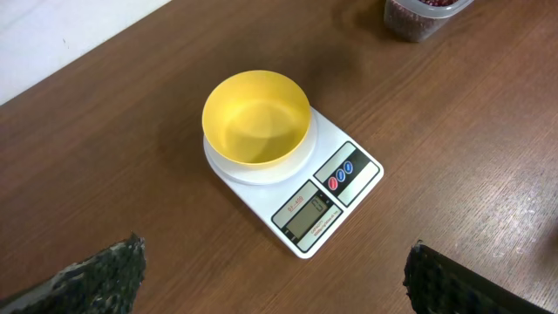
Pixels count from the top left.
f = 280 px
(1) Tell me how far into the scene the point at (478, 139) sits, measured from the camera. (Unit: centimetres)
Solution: 38.3
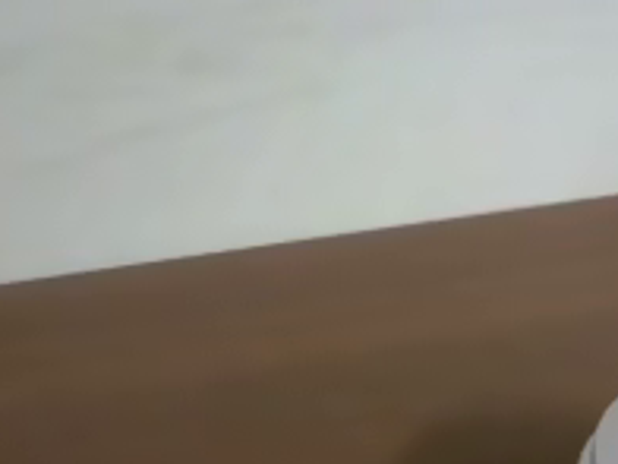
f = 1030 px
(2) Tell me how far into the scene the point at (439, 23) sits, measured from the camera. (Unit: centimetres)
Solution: 62.1
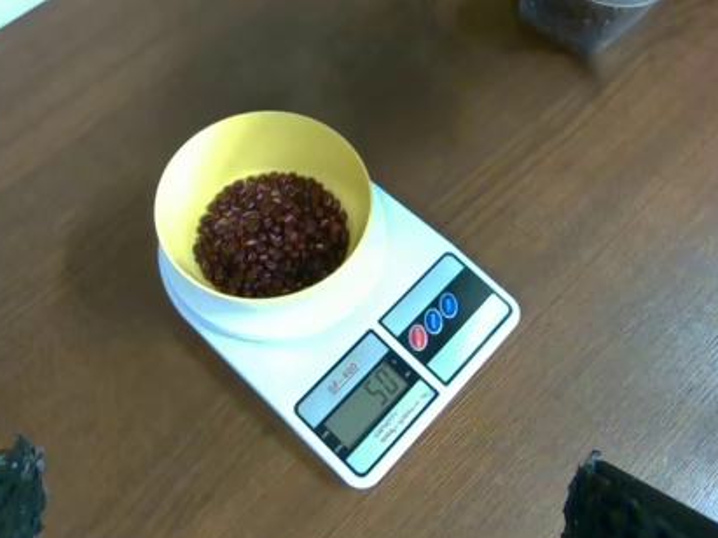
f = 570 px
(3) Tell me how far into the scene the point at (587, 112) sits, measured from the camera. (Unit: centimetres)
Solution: 45.4
